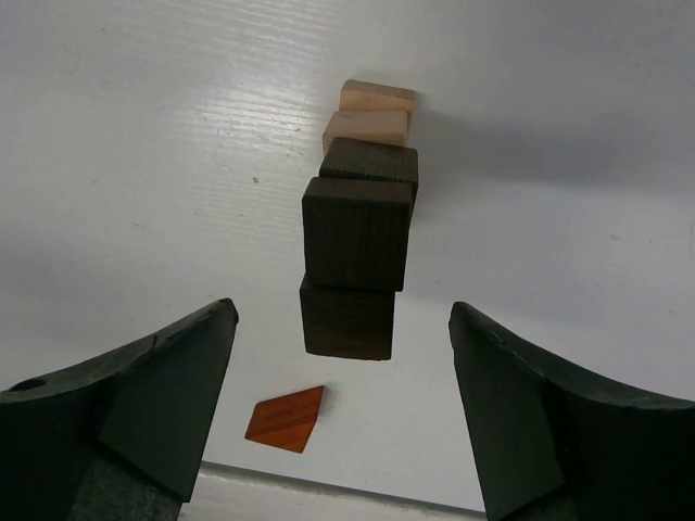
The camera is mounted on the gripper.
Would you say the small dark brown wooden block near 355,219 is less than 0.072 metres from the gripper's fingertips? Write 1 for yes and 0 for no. 1
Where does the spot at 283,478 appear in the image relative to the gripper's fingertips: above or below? below
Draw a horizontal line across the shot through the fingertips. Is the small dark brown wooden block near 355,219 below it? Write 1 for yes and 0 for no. 0
